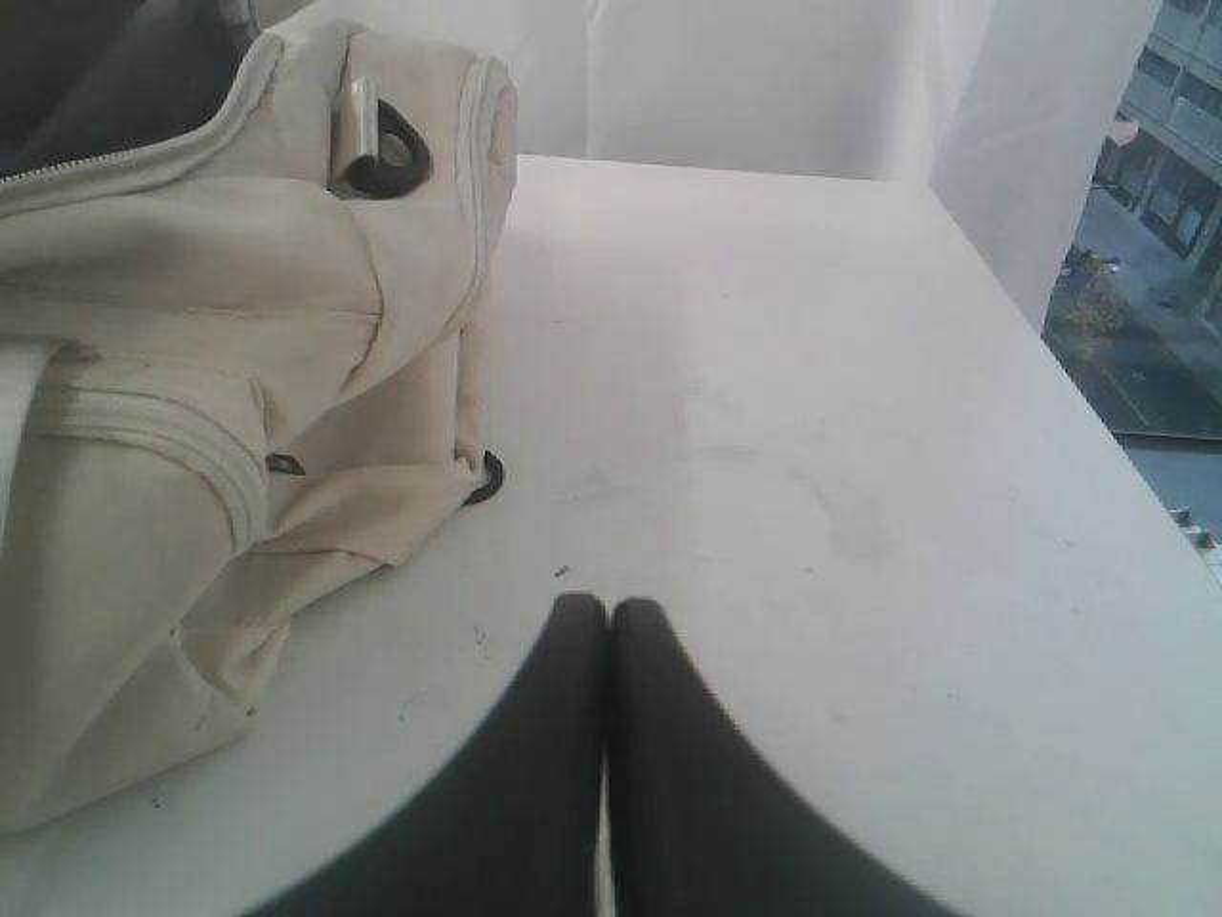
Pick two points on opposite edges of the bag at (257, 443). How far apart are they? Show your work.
Real span ≈ 21.8 cm
Edge pixels: (257, 41), (257, 717)
Span in the image = 717 - 41 = 676 px
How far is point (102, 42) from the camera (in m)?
0.384
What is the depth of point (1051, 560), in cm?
38.2
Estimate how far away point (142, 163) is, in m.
0.239
